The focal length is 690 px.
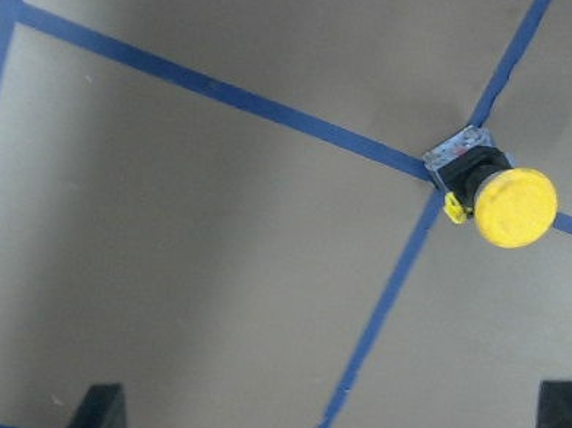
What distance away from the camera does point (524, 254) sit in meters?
0.40

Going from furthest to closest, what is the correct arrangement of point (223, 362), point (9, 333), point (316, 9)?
point (223, 362), point (9, 333), point (316, 9)

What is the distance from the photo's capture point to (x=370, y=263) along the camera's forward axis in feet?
1.28

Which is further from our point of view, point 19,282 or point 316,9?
point 19,282

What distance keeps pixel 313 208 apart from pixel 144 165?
0.305 ft

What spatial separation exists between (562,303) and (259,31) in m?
0.25

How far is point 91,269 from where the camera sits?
37.2 centimetres

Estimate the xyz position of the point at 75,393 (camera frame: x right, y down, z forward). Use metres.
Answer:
(-0.125, 0.107, 0.403)

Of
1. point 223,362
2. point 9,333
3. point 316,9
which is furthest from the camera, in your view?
point 223,362

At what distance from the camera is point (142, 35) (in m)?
0.33

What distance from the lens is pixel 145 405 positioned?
41.3cm

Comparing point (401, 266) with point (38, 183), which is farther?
point (401, 266)

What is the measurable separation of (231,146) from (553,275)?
20.8cm

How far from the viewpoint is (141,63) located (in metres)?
0.33

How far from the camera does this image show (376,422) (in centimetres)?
43.9

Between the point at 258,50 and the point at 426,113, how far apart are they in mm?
94

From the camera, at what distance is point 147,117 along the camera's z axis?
13.44 inches

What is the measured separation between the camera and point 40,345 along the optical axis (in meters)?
0.39

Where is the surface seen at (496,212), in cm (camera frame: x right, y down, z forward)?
(9.3, -0.1, 30.4)

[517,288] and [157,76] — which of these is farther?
[517,288]

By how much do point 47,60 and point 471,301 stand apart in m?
0.27

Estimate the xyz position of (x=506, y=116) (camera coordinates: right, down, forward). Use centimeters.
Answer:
(11.7, -5.2, 36.4)

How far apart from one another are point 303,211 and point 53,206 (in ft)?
0.43
